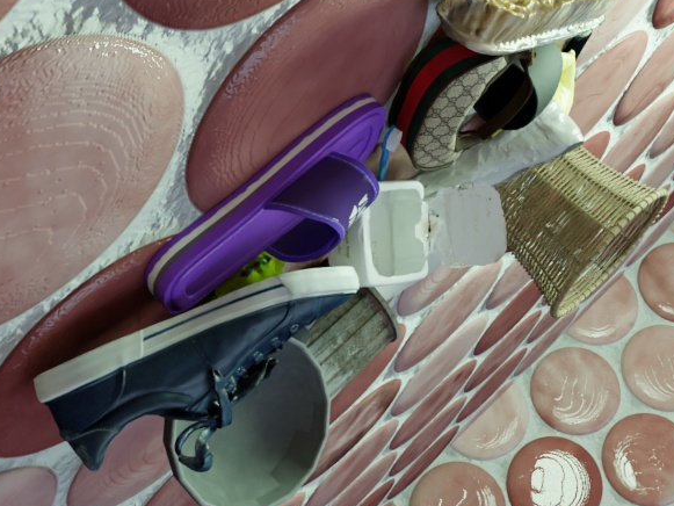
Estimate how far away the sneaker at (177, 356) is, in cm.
91.9
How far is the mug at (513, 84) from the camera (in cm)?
115.2
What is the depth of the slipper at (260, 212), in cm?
95.2
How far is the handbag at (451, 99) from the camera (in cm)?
104.6
